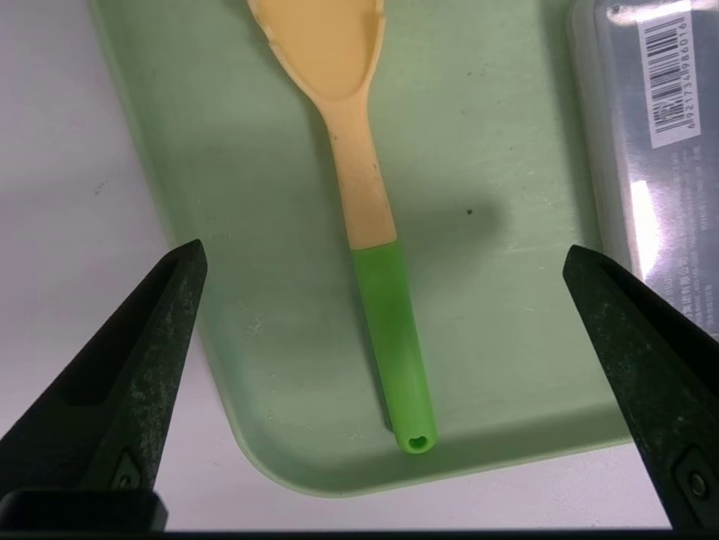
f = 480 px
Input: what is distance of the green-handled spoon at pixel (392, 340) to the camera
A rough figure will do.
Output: Approx. 149 millimeters.
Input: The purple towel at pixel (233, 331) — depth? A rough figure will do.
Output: Not in this picture.
